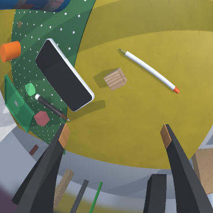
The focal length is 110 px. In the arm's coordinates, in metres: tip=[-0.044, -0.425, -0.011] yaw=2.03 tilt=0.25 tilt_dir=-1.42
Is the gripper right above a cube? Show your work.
Cube: pixel (115, 79)
Where the gripper would land: (127, 92)
Error right in the picture ≈ -0.015 m
Error up in the picture ≈ 0.029 m
Picture right, in the arm's axes = (cos(yaw), sin(yaw)) = (cos(2.03), sin(2.03)) = (-0.443, 0.896)
Picture up, in the arm's axes = (-sin(yaw), cos(yaw)) = (-0.896, -0.443)
Move = error right × picture right + error up × picture up = -0.015 × (-0.443, 0.896) + 0.029 × (-0.896, -0.443) = (-0.019, -0.026) m
New position = tip + move = (-0.044, -0.425) + (-0.019, -0.026) = (-0.063, -0.451) m
Length of the move = √((-0.019)² + (-0.026)²) = 0.032 m
Lined up (within 0.02 m)? 0.032 ≥ 0.02, so no
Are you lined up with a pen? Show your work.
Pen: pixel (150, 70)
Where the gripper would land: (127, 92)
Error right in the picture ≈ 0.031 m
Error up in the picture ≈ 0.043 m
Picture right, in the arm's axes = (cos(yaw), sin(yaw)) = (cos(2.03), sin(2.03)) = (-0.443, 0.896)
Picture up, in the arm's axes = (-sin(yaw), cos(yaw)) = (-0.896, -0.443)
Move = error right × picture right + error up × picture up = 0.031 × (-0.443, 0.896) + 0.043 × (-0.896, -0.443) = (-0.052, 0.009) m
New position = tip + move = (-0.044, -0.425) + (-0.052, 0.009) = (-0.096, -0.416) m
Length of the move = √((-0.052)² + 0.009²) = 0.053 m
Lined up (within 0.02 m)? 0.053 ≥ 0.02, so no
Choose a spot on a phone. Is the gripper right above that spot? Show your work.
Phone: pixel (63, 76)
Where the gripper would land: (127, 92)
Error right in the picture ≈ -0.115 m
Error up in the picture ≈ 0.025 m
Picture right, in the arm's axes = (cos(yaw), sin(yaw)) = (cos(2.03), sin(2.03)) = (-0.443, 0.896)
Picture up, in the arm's axes = (-sin(yaw), cos(yaw)) = (-0.896, -0.443)
Move = error right × picture right + error up × picture up = -0.115 × (-0.443, 0.896) + 0.025 × (-0.896, -0.443) = (0.029, -0.114) m
New position = tip + move = (-0.044, -0.425) + (0.029, -0.114) = (-0.015, -0.539) m
Length of the move = √(0.029² + (-0.114)²) = 0.118 m
Lined up (within 0.02 m)? 0.118 ≥ 0.02, so no
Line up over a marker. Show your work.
Marker: pixel (50, 107)
Where the gripper would land: (127, 92)
Error right in the picture ≈ -0.176 m
Error up in the picture ≈ -0.050 m
Picture right, in the arm's axes = (cos(yaw), sin(yaw)) = (cos(2.03), sin(2.03)) = (-0.443, 0.896)
Picture up, in the arm's axes = (-sin(yaw), cos(yaw)) = (-0.896, -0.443)
Move = error right × picture right + error up × picture up = -0.176 × (-0.443, 0.896) + (-0.050) × (-0.896, -0.443) = (0.123, -0.136) m
New position = tip + move = (-0.044, -0.425) + (0.123, -0.136) = (0.079, -0.561) m
Length of the move = √(0.123² + (-0.136)²) = 0.183 m
Lined up before the move (within 0.02 m)? 0.183 ≥ 0.02, so no
